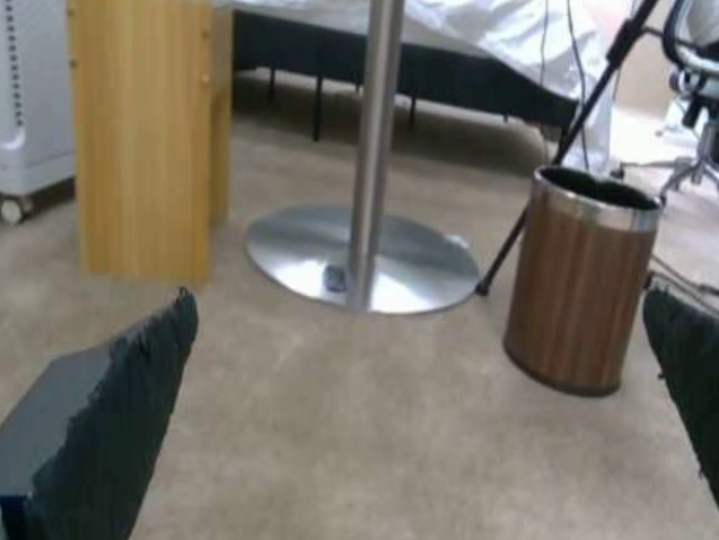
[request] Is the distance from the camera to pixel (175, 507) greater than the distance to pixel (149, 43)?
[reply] No.
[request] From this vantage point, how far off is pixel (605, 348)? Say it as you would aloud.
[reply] Thirty-four inches.
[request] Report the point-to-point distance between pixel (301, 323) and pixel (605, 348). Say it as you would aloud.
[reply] Twenty inches.
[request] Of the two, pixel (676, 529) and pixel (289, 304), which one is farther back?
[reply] Pixel (289, 304).
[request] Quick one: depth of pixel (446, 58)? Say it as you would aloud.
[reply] Eighty-three inches.
